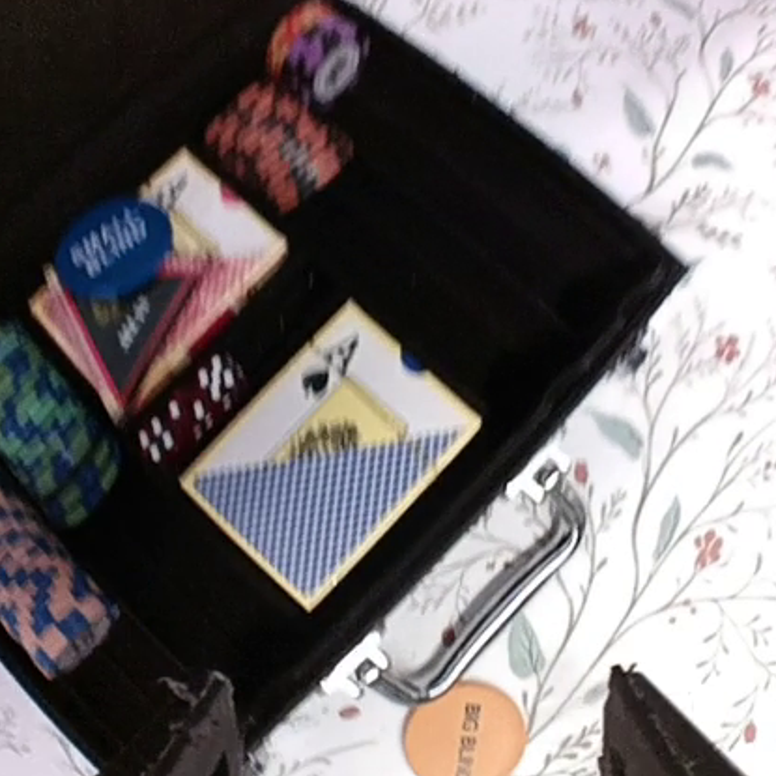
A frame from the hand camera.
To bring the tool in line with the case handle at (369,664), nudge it left.
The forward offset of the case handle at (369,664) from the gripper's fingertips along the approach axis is 3.2in.
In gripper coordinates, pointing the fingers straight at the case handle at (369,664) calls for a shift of 0.7in to the left and 3.5in down.
